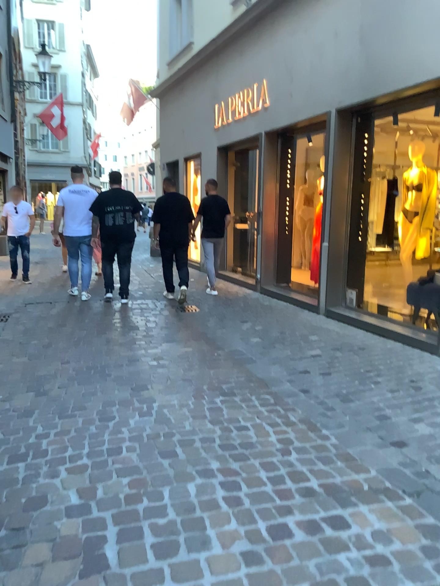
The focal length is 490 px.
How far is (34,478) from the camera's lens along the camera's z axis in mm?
2281

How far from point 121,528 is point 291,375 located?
2153 millimetres

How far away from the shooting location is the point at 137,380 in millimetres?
3623

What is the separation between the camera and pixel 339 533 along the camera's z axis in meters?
1.93

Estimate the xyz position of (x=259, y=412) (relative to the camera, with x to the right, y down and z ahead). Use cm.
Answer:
(26, 80, 312)

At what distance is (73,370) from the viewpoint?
3.81 meters

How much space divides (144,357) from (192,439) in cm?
156

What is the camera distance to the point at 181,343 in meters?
4.59

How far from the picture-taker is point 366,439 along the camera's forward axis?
109 inches

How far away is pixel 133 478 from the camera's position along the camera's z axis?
2.27 m

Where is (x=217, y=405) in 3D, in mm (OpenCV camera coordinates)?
(-9, 782, 3213)

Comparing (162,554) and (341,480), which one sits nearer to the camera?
(162,554)

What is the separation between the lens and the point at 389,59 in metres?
4.49

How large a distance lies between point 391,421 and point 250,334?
2.08m

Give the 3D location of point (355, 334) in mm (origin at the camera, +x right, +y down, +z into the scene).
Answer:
(1301, 456, 4664)

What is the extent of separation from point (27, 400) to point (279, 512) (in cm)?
194

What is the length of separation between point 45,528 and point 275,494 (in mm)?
966

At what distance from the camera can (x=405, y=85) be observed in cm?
438

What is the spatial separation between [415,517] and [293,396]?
1393 millimetres
